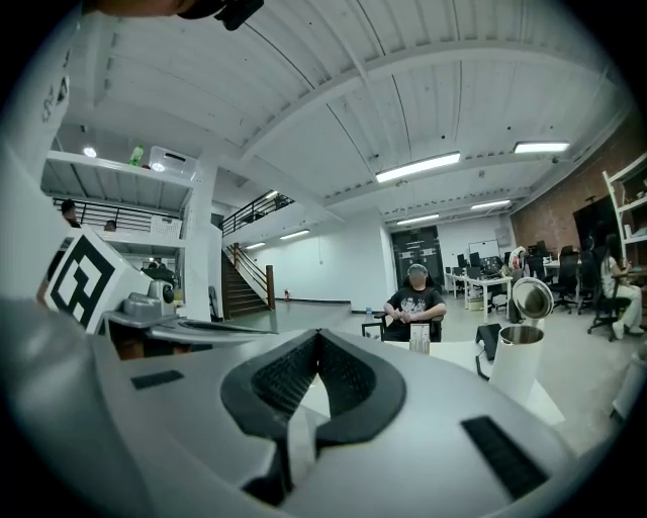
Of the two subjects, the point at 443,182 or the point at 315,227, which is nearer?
the point at 443,182

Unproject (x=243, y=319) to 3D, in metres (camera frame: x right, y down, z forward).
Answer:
(-1.774, 1.433, 3.088)

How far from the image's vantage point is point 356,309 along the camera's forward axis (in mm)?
4075

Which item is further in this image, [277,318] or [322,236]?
[322,236]

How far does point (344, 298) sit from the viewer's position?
4282mm

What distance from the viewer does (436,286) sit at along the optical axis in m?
1.384

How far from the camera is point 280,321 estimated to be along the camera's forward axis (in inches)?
121.67

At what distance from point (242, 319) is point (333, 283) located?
2634mm

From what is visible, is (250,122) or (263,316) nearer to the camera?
(250,122)

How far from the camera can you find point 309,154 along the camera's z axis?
196.2cm

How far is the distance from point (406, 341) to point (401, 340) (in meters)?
0.049

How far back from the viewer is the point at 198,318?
1074 millimetres

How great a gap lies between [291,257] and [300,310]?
201.2 centimetres

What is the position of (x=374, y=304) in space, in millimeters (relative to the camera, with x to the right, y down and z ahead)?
(1402, 1276, 3823)

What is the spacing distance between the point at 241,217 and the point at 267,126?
17.268 ft

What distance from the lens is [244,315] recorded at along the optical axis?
11.140 feet

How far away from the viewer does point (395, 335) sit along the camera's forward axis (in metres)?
1.214

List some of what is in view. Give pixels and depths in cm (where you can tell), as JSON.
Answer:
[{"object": "rack", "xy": [419, 337], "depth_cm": 61.3}, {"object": "kettle", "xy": [515, 364]}]
